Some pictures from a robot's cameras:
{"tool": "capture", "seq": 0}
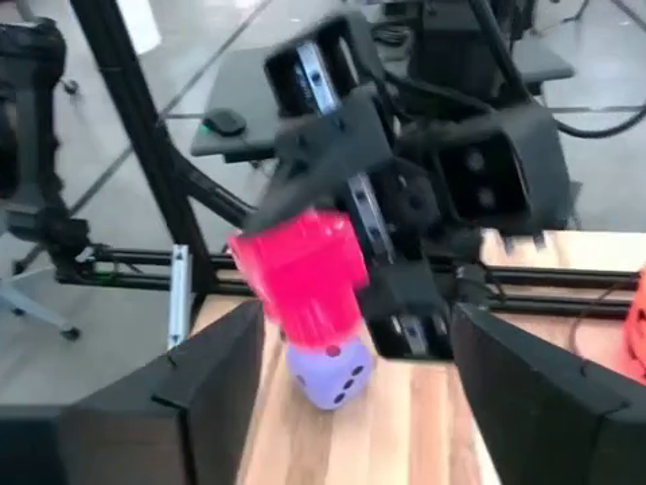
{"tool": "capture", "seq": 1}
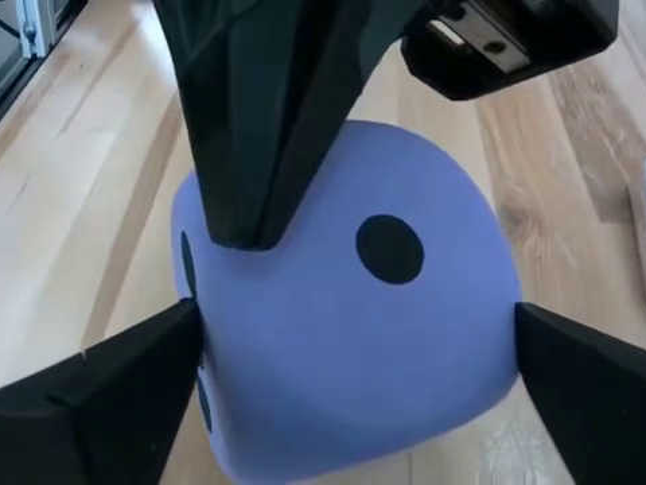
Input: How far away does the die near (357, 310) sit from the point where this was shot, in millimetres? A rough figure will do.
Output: 94 mm
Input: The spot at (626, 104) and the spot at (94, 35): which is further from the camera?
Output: the spot at (94, 35)
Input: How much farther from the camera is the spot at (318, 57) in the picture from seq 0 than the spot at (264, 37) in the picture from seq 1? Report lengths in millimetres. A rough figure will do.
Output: 141 mm
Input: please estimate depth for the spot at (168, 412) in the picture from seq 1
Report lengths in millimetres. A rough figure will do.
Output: 87 mm
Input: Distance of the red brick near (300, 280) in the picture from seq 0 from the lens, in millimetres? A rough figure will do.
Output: 137 mm
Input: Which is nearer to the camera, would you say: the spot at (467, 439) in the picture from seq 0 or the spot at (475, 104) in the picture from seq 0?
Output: the spot at (475, 104) in the picture from seq 0
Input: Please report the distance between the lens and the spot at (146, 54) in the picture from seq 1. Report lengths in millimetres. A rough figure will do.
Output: 300 mm
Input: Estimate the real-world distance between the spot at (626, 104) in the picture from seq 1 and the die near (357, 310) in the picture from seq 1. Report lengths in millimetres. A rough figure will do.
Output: 203 mm
